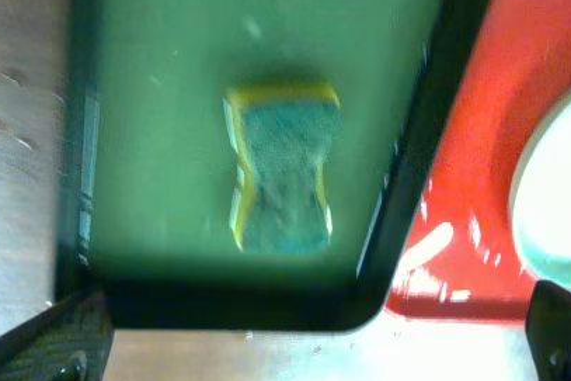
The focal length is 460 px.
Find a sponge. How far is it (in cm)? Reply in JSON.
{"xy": [282, 117], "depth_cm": 23.1}
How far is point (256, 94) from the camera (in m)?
0.239
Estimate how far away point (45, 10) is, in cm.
21.7
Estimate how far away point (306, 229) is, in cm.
25.9
